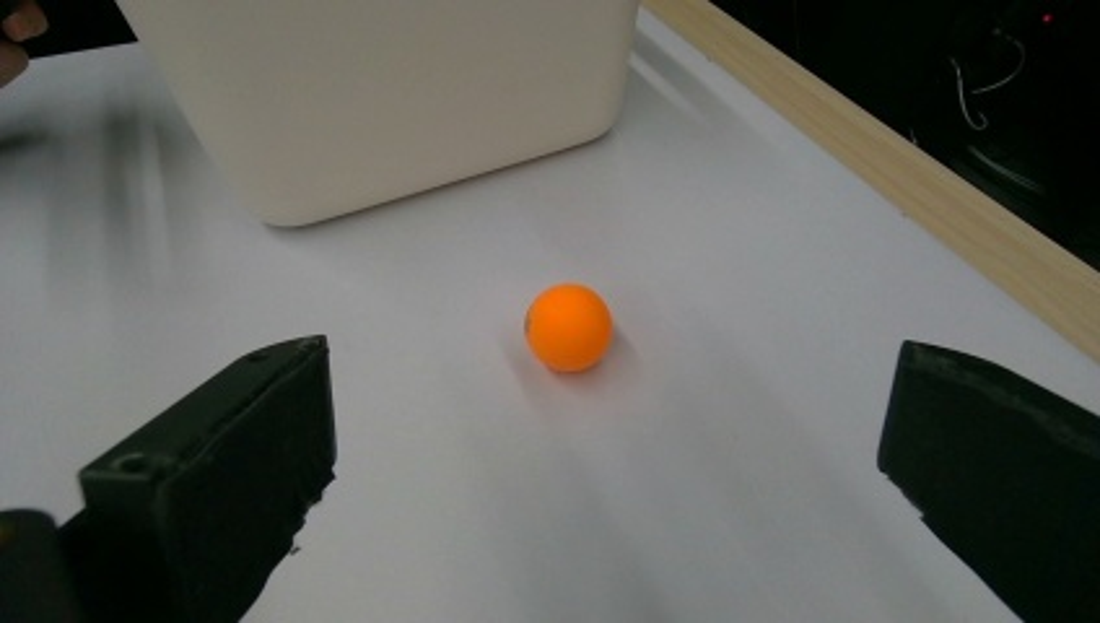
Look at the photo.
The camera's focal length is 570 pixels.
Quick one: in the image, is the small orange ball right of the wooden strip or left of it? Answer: left
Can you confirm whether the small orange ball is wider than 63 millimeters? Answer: no
